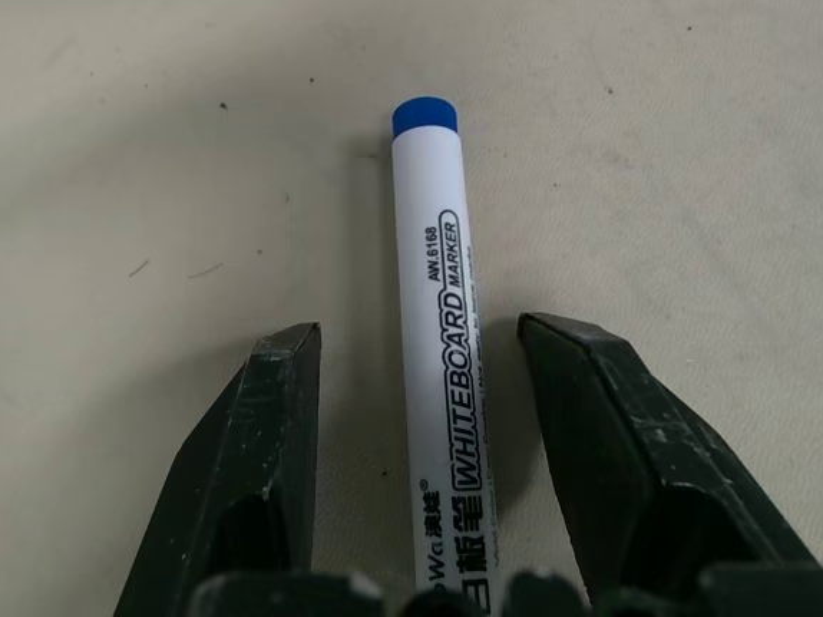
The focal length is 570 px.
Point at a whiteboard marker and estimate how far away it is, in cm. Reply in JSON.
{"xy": [433, 345], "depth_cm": 9.6}
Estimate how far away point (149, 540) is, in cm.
6.1
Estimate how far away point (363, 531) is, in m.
0.101
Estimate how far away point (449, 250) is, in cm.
10.1
